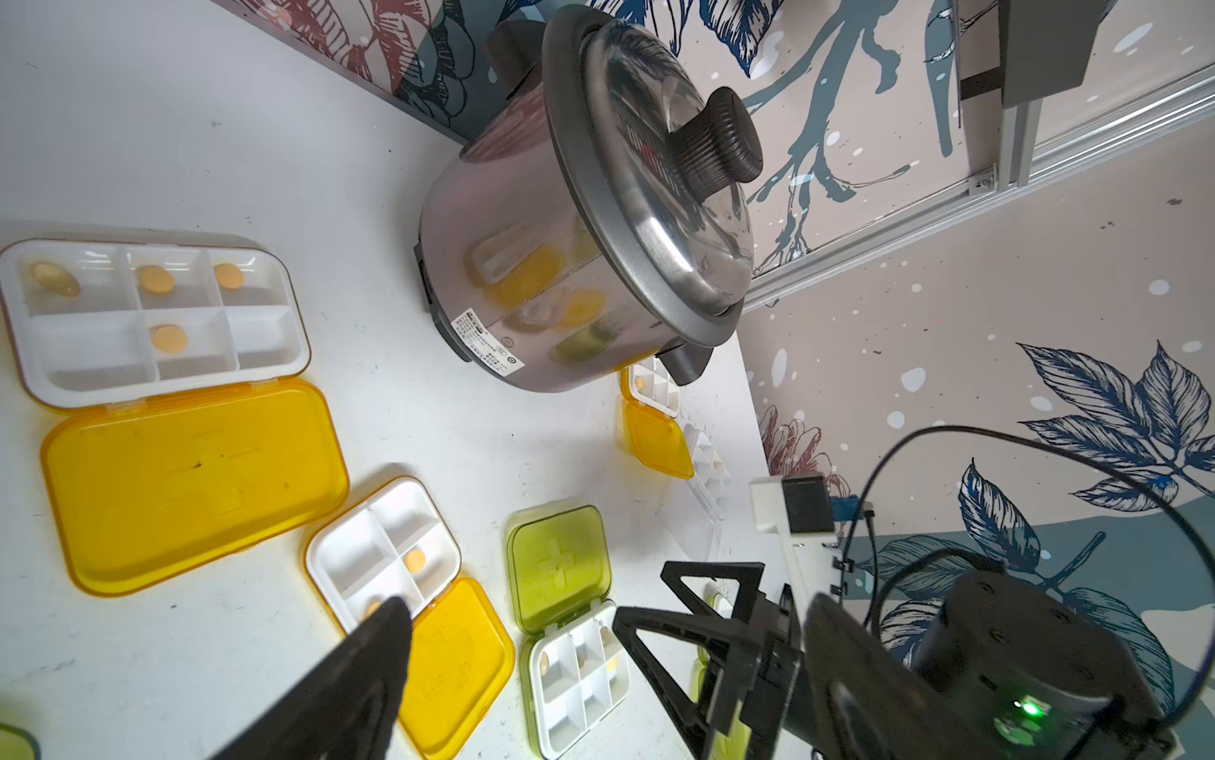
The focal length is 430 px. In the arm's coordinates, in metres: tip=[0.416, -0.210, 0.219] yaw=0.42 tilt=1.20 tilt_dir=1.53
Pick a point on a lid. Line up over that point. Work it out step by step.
Lid: at (183, 476)
Going straight down, the gripper lands at: (298, 622)
Error right in the picture ≈ -0.064 m
Error up in the picture ≈ 0.054 m
Picture right, in the arm's axes = (cos(yaw), sin(yaw)) = (cos(0.42), sin(0.42)) = (0.913, 0.408)
Picture up, in the arm's axes = (-sin(yaw), cos(yaw)) = (-0.408, 0.913)
Move = error right × picture right + error up × picture up = -0.064 × (0.913, 0.408) + 0.054 × (-0.408, 0.913) = (-0.080, 0.023) m
New position = tip + move = (0.416, -0.210) + (-0.080, 0.023) = (0.336, -0.187) m
Distance to move = √((-0.080)² + 0.023²) = 0.083 m
Lined up to begin with (within 0.02 m)? 0.083 ≥ 0.02, so no
